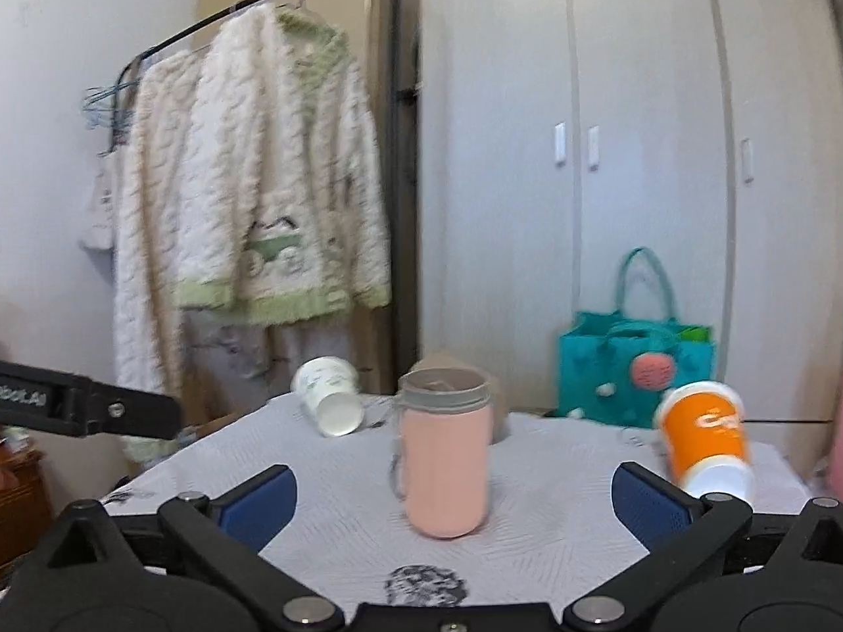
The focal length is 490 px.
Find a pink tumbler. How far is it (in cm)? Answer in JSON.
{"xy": [444, 405], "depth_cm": 29.8}
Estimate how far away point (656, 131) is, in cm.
91.0
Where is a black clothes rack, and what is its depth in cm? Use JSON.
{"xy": [392, 182], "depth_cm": 111.5}
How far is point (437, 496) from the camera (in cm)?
31.6
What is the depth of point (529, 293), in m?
1.057
